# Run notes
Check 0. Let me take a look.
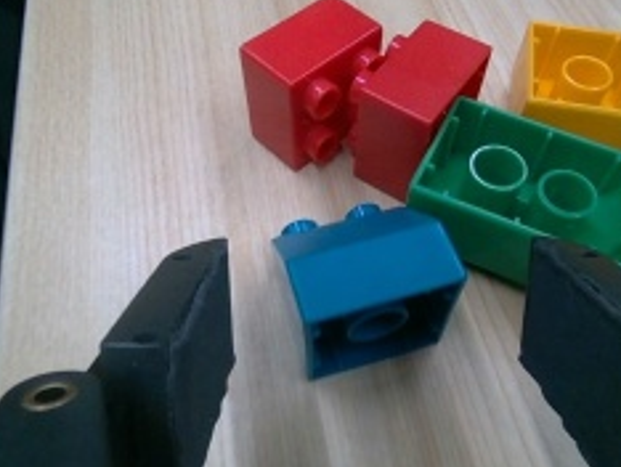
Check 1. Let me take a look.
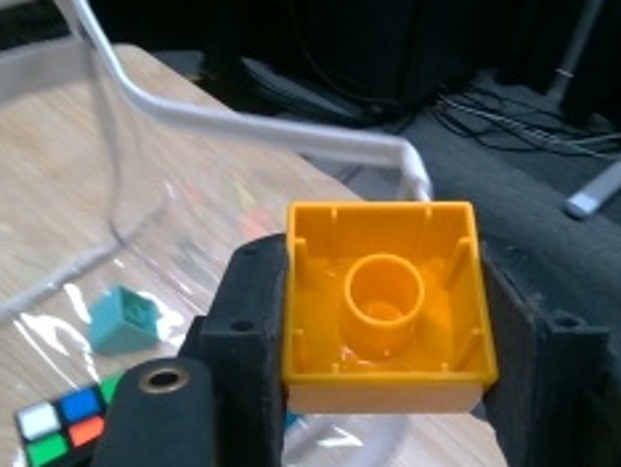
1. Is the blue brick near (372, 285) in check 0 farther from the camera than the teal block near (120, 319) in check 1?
no
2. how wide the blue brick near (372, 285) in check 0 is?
approx. 3.2 cm
